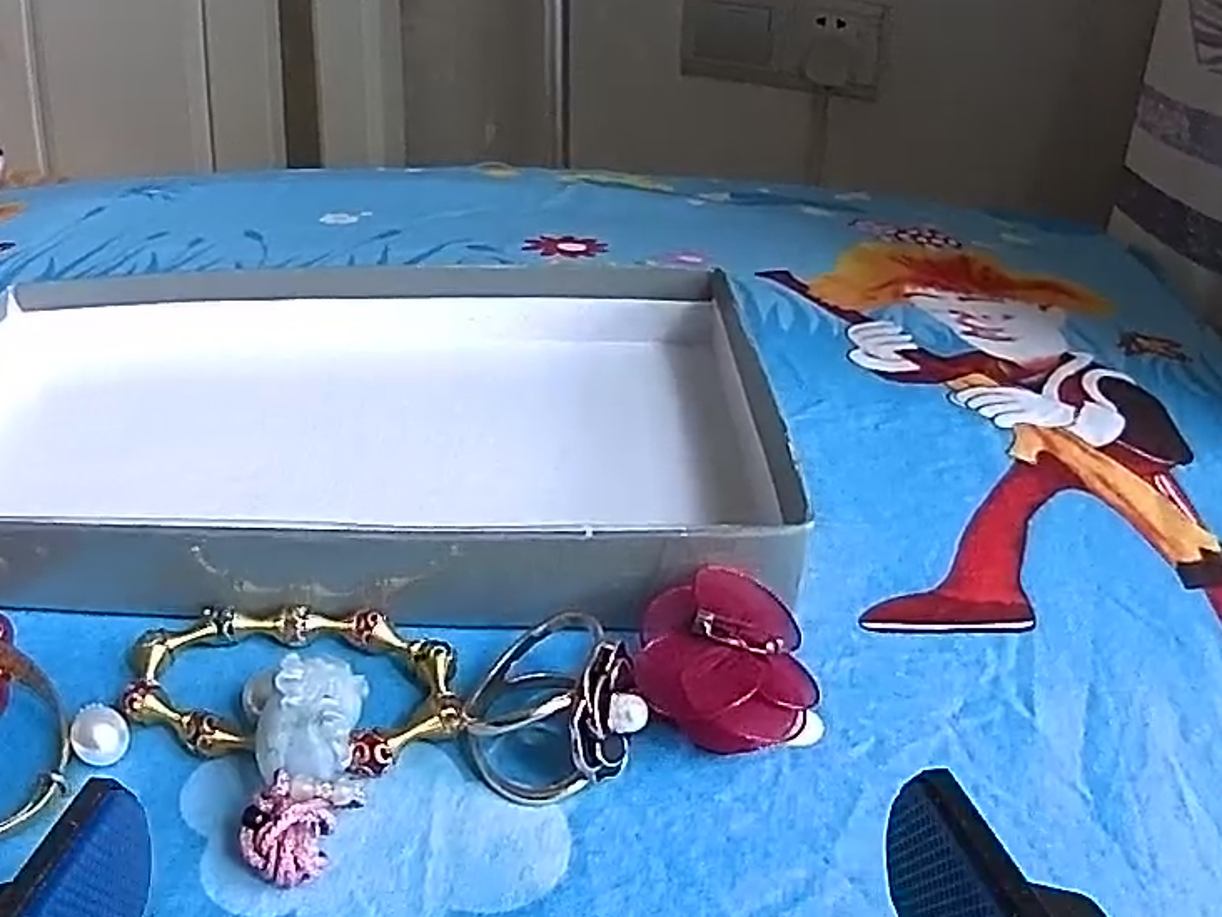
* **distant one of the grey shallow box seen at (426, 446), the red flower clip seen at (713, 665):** grey shallow box
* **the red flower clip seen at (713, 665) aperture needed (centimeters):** 4.5
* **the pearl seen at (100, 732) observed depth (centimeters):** 21.8
